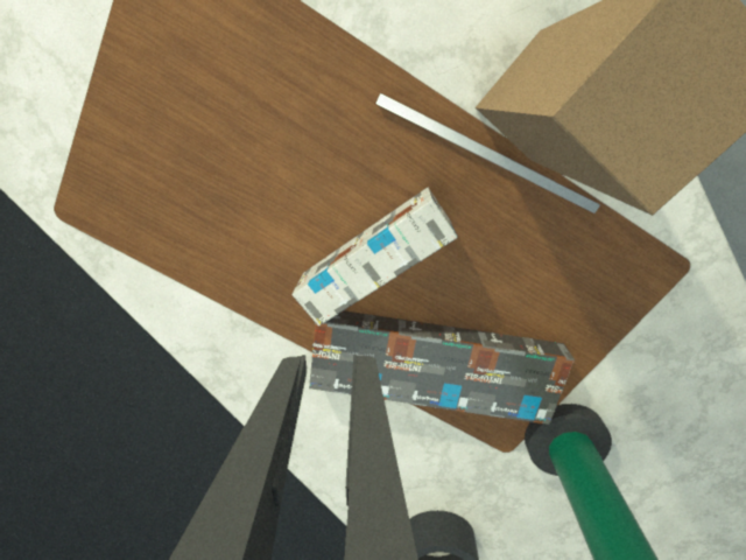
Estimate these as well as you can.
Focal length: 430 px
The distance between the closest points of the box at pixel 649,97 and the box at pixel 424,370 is 17.4 cm.
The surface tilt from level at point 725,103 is 0 degrees.
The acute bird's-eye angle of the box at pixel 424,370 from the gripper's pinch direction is 8 degrees.
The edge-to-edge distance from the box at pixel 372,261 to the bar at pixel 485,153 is 4.4 cm.
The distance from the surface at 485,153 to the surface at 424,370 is 21.4 cm.
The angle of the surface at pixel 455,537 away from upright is 0 degrees.
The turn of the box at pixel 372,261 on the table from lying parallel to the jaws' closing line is 35 degrees.
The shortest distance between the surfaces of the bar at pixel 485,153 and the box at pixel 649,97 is 0.7 cm.
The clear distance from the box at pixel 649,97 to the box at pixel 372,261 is 7.5 cm.
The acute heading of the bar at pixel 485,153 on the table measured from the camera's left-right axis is 25 degrees.
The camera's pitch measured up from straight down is 23 degrees.
